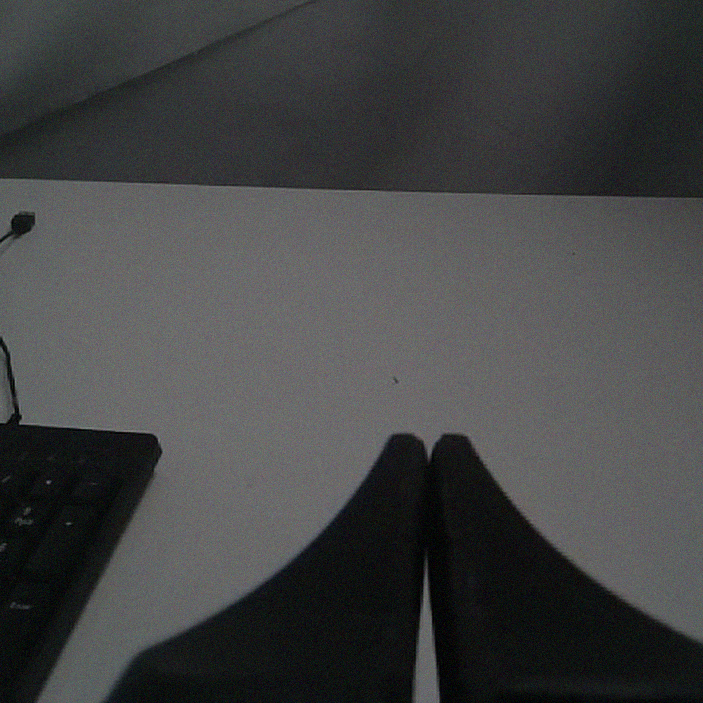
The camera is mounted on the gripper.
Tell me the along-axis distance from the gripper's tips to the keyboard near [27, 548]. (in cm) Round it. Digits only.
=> 15
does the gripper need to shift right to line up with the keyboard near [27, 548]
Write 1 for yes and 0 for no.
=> 0
